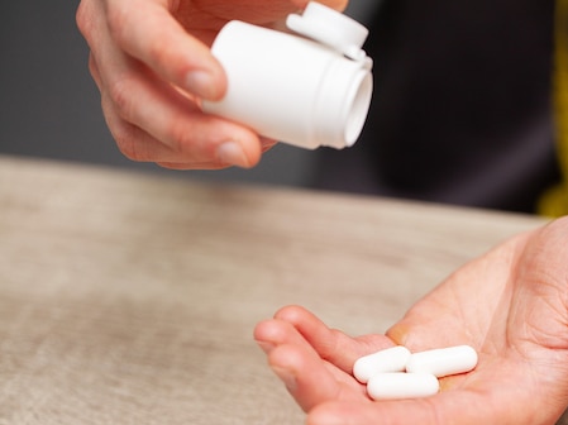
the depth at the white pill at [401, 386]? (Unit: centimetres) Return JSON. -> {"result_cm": 36.2}
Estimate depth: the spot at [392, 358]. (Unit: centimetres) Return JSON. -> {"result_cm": 37.4}
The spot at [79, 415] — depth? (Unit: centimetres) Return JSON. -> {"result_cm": 40.4}
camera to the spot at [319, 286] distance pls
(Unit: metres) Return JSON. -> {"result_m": 0.466}
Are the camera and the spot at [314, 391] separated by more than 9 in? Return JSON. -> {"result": true}
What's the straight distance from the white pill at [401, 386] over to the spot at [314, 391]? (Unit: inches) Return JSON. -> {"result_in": 1.4}
